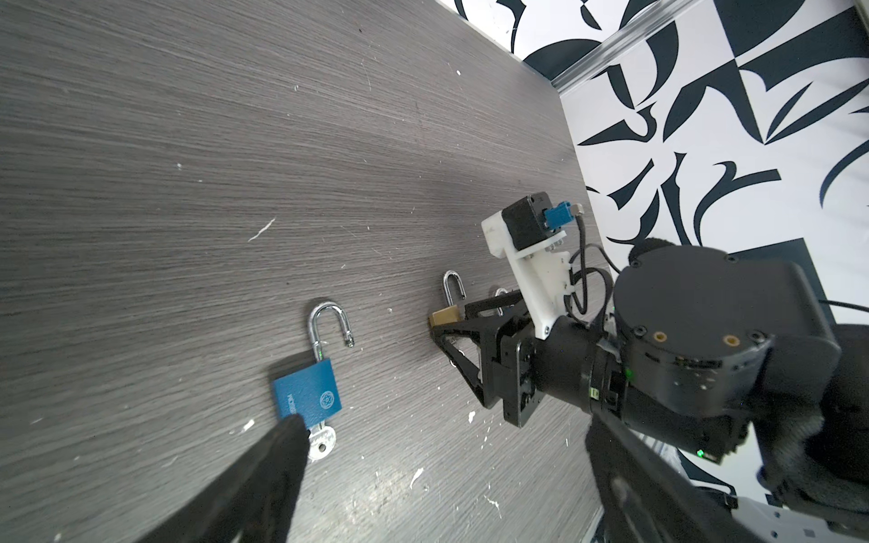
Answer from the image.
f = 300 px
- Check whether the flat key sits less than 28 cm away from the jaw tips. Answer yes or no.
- yes
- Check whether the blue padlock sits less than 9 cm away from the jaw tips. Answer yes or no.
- no
